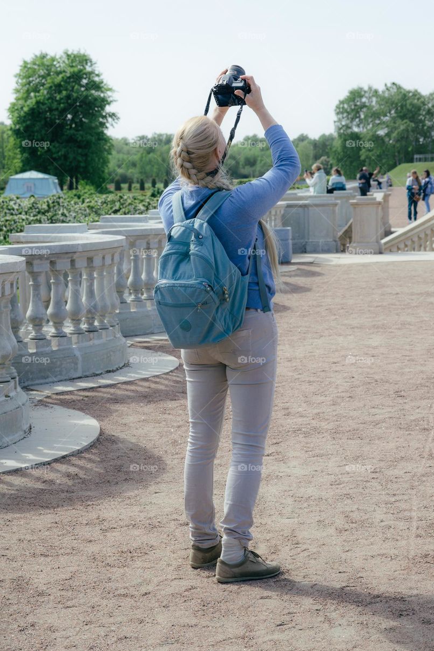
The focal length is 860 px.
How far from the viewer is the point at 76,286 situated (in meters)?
7.61

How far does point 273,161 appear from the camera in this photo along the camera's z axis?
3.43 metres

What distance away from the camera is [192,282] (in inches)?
127

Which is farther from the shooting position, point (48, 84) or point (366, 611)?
point (48, 84)

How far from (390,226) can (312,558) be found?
31.6 metres

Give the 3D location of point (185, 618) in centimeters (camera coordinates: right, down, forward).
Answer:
(-12, 110, 325)

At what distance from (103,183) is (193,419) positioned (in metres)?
57.5

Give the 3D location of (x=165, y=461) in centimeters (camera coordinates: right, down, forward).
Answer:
(-32, 84, 537)

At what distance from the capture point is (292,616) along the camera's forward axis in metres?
3.26

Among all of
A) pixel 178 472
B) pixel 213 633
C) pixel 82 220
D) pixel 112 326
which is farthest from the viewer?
pixel 82 220

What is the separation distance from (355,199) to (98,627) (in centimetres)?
1834

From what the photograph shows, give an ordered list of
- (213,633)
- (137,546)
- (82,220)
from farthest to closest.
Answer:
1. (82,220)
2. (137,546)
3. (213,633)

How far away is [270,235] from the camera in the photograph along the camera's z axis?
3538 mm

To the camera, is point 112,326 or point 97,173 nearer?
point 112,326

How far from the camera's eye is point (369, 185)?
2904 centimetres

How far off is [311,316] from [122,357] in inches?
151

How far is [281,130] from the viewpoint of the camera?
11.5ft

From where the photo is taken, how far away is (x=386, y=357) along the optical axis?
27.7 feet

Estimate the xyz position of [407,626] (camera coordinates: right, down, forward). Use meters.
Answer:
(0.70, 1.10, 3.17)

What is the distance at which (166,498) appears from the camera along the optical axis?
4683 mm

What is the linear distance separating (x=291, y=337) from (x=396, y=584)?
20.9 feet

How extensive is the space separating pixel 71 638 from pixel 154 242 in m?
7.29

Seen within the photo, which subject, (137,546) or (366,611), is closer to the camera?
(366,611)
